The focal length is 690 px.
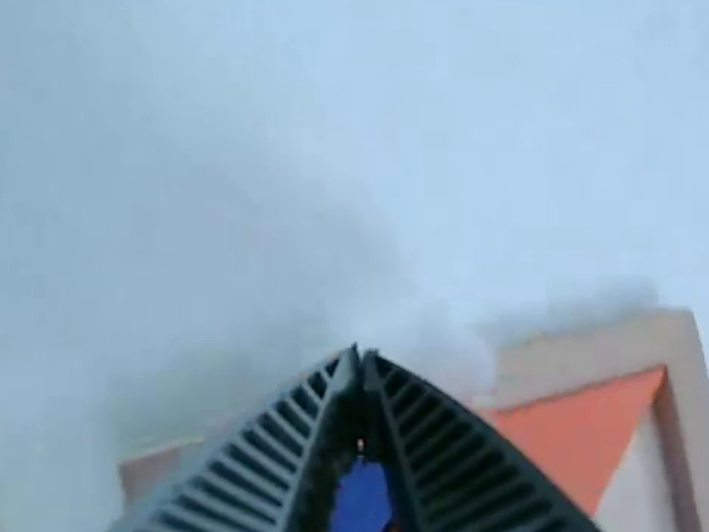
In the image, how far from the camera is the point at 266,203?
5.74 inches

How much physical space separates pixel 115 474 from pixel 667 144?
139 millimetres

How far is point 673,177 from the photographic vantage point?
0.513ft

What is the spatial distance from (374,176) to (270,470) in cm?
7.2

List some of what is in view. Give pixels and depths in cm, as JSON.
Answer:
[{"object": "tray", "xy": [598, 346], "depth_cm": 15.1}]

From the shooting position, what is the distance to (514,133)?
15.3 cm

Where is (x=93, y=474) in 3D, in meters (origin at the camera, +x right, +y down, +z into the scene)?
(-0.050, 0.040, 0.139)

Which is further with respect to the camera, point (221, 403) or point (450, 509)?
point (221, 403)

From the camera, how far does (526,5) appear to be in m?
0.155

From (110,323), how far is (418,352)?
6.3 cm

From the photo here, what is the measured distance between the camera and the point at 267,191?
146mm

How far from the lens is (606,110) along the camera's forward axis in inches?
6.12

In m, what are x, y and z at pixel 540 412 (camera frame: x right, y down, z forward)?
(0.040, 0.032, 0.147)

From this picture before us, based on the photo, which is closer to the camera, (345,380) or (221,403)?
(345,380)

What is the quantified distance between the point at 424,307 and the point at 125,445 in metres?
0.066

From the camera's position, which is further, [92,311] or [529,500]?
[92,311]

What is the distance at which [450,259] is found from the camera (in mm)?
149

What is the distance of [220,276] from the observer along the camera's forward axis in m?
0.144
